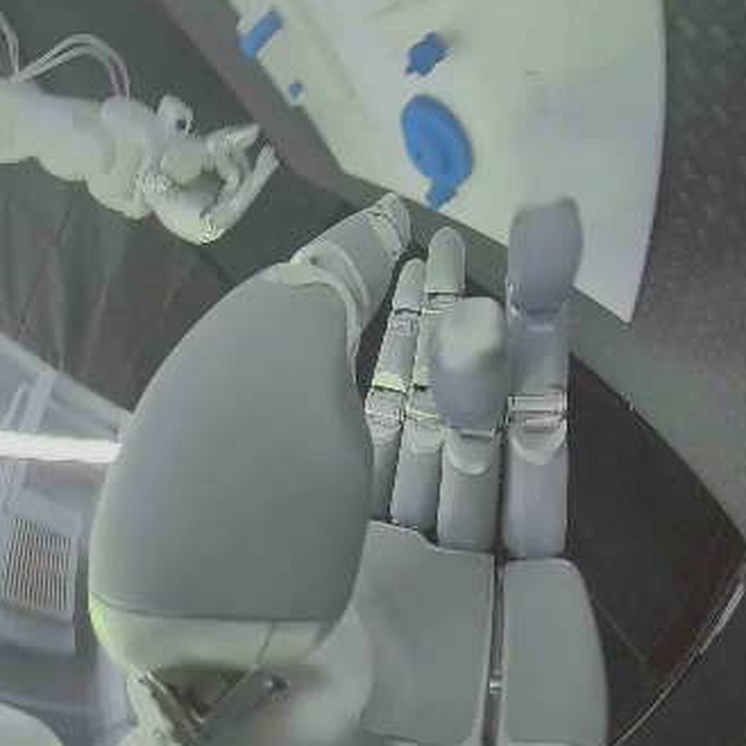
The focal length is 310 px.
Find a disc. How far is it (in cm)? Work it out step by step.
Location: (436, 146)
Edges: (417, 99), (456, 186)
Apparent span = √((456 - 417)² + (186 - 99)²) = 95 px
Real span ≈ 5.7 cm
Depth = focal length × real span / apparent span = 310 × 5.7 / 95 = 18.6 cm
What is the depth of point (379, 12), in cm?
14.5
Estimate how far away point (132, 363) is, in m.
1.182
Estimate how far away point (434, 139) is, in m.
0.183
